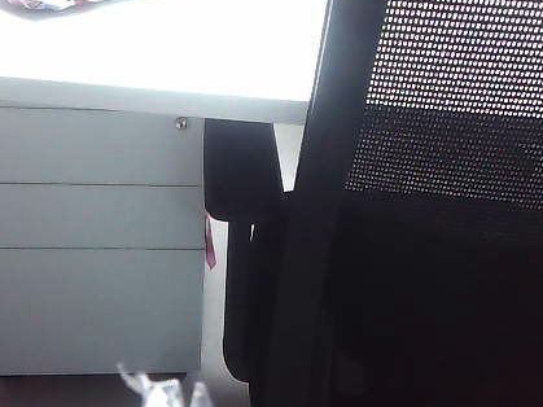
**distance camera the spot at <113, 367>**
roughly 114.7cm

**Estimate the distance from the camera to the spot at <401, 11>.**
roughly 37.2cm

**Find the distance between the spot at <185, 354> and the spot at <38, 258>.**
roughly 34.3cm

**Estimate how far from the lens the spot at <209, 325> is.**
roughly 128.6cm

